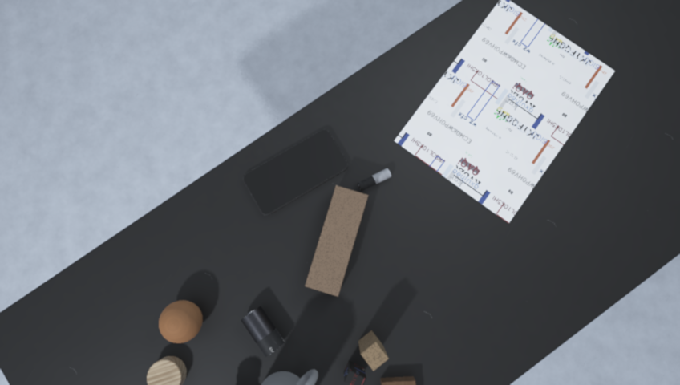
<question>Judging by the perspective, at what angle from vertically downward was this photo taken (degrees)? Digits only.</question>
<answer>8</answer>
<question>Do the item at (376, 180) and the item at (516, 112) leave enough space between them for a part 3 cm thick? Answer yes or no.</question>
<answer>Yes</answer>
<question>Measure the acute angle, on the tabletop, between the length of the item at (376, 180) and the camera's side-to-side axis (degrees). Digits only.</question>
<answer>27</answer>
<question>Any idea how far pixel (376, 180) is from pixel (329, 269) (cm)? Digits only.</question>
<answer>15</answer>
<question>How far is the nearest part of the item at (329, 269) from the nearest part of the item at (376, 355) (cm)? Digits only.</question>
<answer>7</answer>
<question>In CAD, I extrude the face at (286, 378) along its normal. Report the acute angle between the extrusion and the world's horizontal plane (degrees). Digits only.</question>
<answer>0</answer>
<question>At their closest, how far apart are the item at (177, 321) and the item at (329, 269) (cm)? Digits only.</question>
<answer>15</answer>
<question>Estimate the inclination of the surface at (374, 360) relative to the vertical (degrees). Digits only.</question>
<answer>90</answer>
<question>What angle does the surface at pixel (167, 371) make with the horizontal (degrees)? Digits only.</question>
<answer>0</answer>
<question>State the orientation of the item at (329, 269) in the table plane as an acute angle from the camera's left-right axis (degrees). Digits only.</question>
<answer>73</answer>
